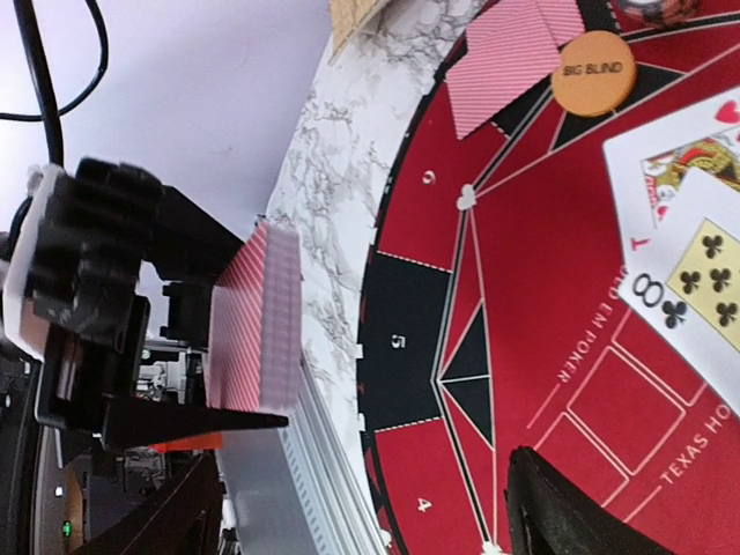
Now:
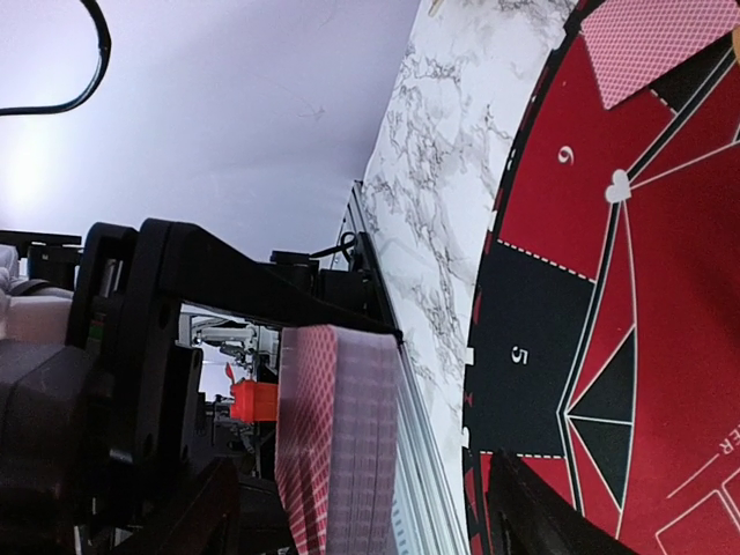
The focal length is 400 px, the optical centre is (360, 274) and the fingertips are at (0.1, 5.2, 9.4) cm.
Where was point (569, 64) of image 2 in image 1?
[435, 106]
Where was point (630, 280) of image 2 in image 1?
[477, 266]
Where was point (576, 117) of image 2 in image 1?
[437, 147]
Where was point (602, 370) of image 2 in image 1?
[463, 339]
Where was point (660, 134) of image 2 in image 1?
[497, 154]
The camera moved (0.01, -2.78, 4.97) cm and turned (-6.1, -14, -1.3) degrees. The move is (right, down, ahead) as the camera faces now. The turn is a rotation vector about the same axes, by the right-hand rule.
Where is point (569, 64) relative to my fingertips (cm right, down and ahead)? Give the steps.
Match in image 1: (435, 106)
Lens distortion: too large to triangulate
Depth ≈ 18.5 cm
Right of the camera ≈ 11.9 cm
Down from the camera ≈ -12.0 cm
Offset = (right, down, depth) − fingertips = (11.9, -12.0, 18.5) − (0.1, 5.2, 9.4) = (11.8, -17.2, 9.1) cm
Between the fingers? no
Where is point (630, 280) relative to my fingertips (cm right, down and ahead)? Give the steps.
Match in image 1: (477, 266)
Lens distortion: large, but it has little effect on this depth
Without the rotation = (477, 266) rotated by (6.1, 14, 1.3) degrees = (596, 224)
Parallax in y = 224 − 280 = -56 px
Pixels from centre = 224 − 274 = -50 px
Depth = (focal length × move down − pixels from centre × move ahead) / parallax = (400 × (-2.78) − (-50) × 4.97) / (-56) = (-1112 − (-248.5)) / (-56) = -863.5 / (-56) = 15.4 cm
Right of the camera ≈ 12.3 cm
Down from the camera ≈ 0.3 cm
Offset = (right, down, depth) − fingertips = (12.3, 0.3, 15.4) − (0.1, 5.2, 9.4) = (12.2, -4.9, 6.0) cm
Between the fingers? no
